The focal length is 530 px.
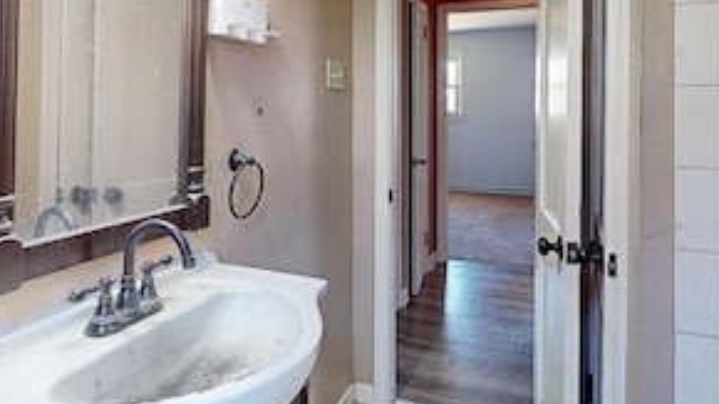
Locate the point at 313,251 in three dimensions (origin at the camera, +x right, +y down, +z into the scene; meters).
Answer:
(-0.18, 0.16, 2.05)

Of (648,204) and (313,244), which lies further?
(313,244)

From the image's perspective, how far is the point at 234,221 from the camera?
1.56 meters

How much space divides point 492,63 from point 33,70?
7.07 metres

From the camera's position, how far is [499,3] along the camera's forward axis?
3.98 meters

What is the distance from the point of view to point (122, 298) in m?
1.06

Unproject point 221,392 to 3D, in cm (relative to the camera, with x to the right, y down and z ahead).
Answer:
(-20, 26, 82)

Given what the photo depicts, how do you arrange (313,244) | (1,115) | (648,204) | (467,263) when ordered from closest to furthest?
(1,115) → (648,204) → (313,244) → (467,263)

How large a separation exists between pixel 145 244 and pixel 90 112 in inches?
13.5

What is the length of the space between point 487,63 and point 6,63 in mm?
7162

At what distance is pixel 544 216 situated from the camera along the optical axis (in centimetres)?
188

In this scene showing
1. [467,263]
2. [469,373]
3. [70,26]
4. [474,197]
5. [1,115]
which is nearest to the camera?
[1,115]

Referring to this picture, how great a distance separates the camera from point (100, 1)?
104cm

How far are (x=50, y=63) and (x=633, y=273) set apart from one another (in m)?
1.29

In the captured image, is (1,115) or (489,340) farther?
(489,340)

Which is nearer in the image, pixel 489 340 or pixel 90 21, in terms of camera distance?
pixel 90 21

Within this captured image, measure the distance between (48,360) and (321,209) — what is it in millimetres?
1264

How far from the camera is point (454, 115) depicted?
7.64m

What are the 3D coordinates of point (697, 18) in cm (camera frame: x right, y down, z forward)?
(68, -38, 106)

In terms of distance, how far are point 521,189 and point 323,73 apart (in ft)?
19.7

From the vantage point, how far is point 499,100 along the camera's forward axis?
7.39 meters

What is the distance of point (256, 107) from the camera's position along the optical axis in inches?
63.2

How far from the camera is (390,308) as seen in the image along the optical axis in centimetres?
248
